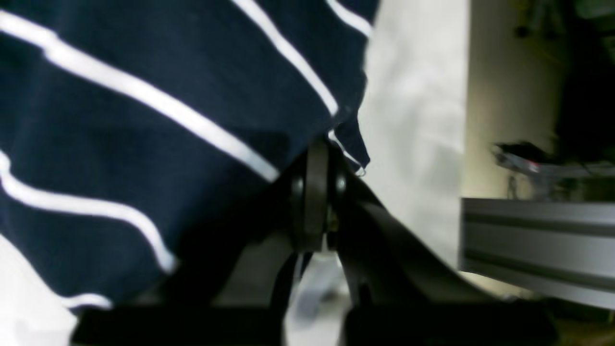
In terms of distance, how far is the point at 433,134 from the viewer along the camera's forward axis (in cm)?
15.9

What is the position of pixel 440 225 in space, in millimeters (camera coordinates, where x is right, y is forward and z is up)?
(80, 162, -31)

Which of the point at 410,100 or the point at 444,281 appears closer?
the point at 444,281

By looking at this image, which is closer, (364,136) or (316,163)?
(316,163)

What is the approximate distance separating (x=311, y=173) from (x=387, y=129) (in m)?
0.07

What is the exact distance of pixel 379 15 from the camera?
14.2 centimetres

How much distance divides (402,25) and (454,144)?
7.9 centimetres

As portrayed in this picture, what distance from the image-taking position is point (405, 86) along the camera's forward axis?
15.1 cm

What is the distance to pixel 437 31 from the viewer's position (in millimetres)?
163

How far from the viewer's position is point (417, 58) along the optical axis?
15.5 centimetres

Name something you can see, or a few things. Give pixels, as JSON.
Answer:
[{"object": "T-shirt", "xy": [144, 119]}]

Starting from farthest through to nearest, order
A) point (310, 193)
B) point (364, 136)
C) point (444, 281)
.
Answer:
point (364, 136)
point (310, 193)
point (444, 281)

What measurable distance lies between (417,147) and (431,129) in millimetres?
16

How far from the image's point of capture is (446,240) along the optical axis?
0.538 ft

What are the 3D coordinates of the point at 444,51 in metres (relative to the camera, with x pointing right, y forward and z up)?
(0.083, 0.164, 0.079)

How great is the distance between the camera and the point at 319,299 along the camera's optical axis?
12.7 centimetres

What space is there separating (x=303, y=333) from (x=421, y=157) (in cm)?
11.5

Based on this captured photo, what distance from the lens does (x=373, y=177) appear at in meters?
0.14
